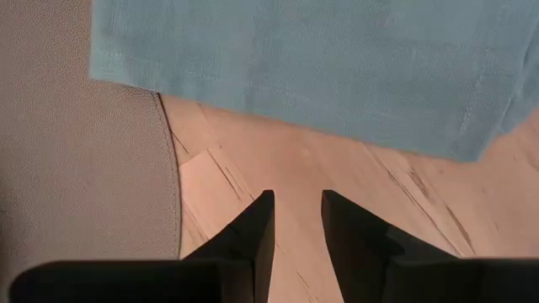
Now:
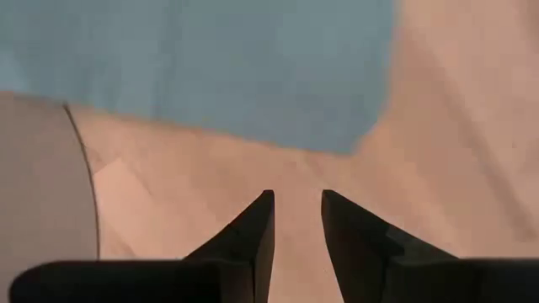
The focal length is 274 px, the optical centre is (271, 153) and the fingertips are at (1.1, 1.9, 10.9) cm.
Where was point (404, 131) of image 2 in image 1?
out of view
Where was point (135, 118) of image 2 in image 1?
[225, 111]
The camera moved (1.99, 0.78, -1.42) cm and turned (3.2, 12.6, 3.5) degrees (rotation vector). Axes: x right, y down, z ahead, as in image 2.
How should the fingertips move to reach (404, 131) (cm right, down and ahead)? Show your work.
In image 1: out of view, so can't triangulate
Depth ≈ 17.0 cm
Right of the camera = (x - centre x) · depth / focal length = (404 - 271) · 17.0 / 274 = 8.3 cm
Down from the camera = (y - centre y) · depth / focal length = (131 - 153) · 17.0 / 274 = -1.4 cm
Offset = (right, down, depth) - fingertips = (8.3, -1.4, 17.0) - (1.1, 1.9, 10.9) = (7.2, -3.3, 6.1) cm
Between the fingers? no
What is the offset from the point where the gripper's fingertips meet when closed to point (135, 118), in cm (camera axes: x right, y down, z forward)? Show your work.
In image 1: (225, 111)
Lens distortion: small
Without the rotation = (225, 111) rotated by (-3.2, -12.6, -3.5) degrees = (158, 129)
Disparity in x = 158 - 135 = 23 px
Pixels from centre = 158 - 271 = -113 px
Depth = (focal length · move right - pixels from centre · move ahead) / disparity = (274 · 1.99 - (-113) · (-1.42)) / 23 = (545.26 - 160.46) / 23 = 384.8 / 23 = 16.7 cm
Right of the camera = (x - centre x) · depth / focal length = (135 - 271) · 16.7 / 274 = -8.3 cm
Down from the camera = (y - centre y) · depth / focal length = (118 - 153) · 16.7 / 274 = -2.1 cm
Offset = (right, down, depth) - fingertips = (-8.3, -2.1, 16.7) - (1.1, 1.9, 10.9) = (-9.4, -4.0, 5.8) cm
Between the fingers? no
